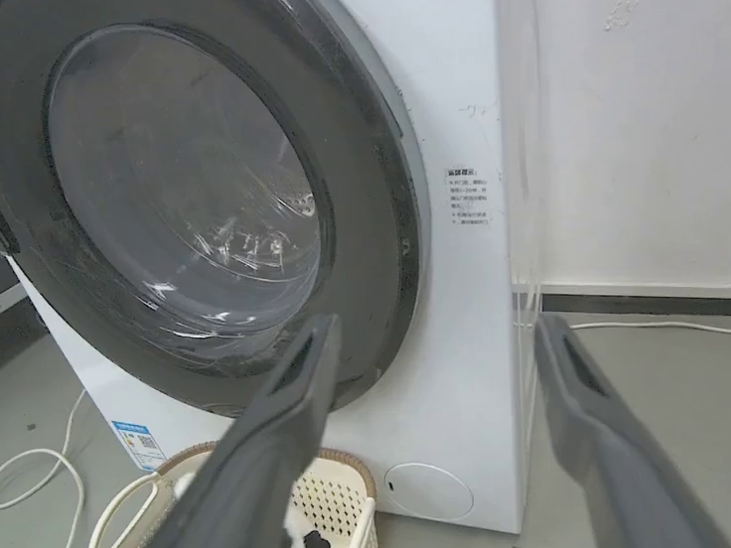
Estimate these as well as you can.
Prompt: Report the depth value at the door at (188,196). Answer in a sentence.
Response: It's about 54.3 cm away.

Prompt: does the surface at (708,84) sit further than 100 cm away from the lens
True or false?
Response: false

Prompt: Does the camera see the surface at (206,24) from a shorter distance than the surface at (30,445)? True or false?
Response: true

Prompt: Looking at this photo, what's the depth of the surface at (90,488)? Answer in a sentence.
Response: Its depth is about 83.7 cm.

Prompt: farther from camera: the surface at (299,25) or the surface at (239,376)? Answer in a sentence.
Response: That would be the surface at (239,376).

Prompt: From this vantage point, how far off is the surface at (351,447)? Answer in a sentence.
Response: It's about 58.2 cm away.

